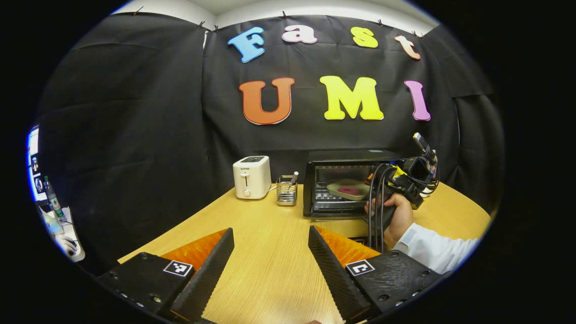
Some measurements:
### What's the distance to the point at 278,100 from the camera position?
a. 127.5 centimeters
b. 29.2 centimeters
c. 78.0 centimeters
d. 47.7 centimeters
c

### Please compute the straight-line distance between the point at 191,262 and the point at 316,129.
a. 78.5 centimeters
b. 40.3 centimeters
a

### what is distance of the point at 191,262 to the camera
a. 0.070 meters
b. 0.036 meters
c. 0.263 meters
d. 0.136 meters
a

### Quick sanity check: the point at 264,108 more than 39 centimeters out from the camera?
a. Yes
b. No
a

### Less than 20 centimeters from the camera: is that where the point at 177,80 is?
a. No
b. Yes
a

